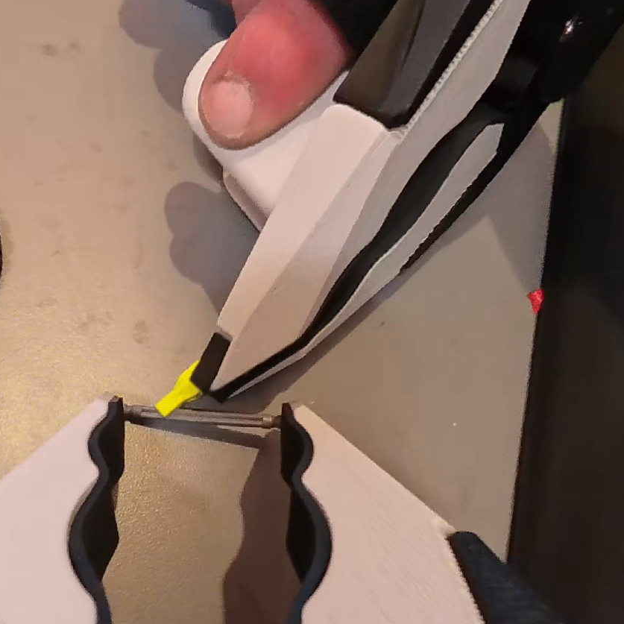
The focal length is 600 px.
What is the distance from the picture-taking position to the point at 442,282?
0.209 metres

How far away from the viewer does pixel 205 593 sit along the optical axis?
0.135 meters

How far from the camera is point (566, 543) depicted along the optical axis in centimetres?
16.6

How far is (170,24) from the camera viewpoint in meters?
0.211

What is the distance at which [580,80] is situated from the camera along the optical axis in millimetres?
201

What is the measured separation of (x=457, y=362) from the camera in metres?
0.197

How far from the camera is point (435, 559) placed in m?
0.085
